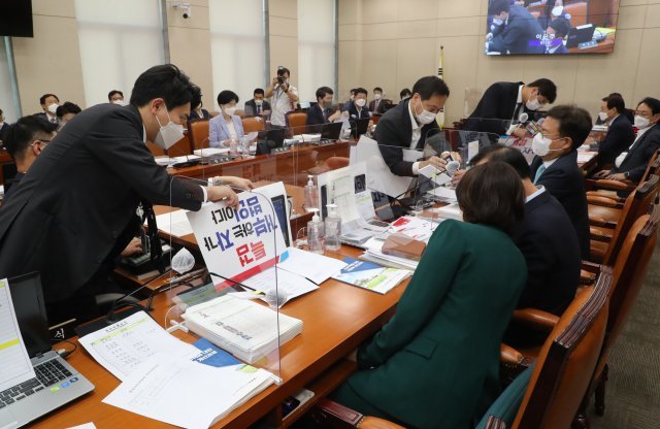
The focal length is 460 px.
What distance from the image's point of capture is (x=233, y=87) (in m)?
8.43

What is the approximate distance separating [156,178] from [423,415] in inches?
42.6

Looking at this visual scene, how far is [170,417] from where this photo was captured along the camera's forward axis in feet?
3.27

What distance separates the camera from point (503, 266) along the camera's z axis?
1218 mm

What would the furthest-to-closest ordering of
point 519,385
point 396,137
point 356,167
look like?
point 396,137
point 356,167
point 519,385

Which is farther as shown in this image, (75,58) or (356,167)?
(75,58)

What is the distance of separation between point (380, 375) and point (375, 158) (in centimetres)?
148

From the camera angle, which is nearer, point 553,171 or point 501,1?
point 553,171

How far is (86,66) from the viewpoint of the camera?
6438mm

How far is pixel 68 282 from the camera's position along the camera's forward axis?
1579mm

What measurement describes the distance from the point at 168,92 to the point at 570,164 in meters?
1.94

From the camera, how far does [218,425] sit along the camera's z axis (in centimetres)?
98

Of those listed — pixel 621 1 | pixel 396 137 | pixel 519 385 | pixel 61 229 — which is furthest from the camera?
pixel 621 1

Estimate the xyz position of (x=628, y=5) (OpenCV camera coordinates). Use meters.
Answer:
(4.78, -3.34, 7.34)

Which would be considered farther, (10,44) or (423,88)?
(10,44)

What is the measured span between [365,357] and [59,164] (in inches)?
46.5

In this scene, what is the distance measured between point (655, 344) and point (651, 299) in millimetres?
676

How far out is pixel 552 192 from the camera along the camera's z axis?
231 cm

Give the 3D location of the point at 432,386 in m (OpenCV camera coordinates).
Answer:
(0.28, 0.47, 1.24)

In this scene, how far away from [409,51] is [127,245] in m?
9.14

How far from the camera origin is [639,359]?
99.0 inches

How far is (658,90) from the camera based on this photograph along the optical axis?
7336 millimetres

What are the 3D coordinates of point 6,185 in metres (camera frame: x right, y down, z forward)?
(-1.66, -0.15, 2.35)
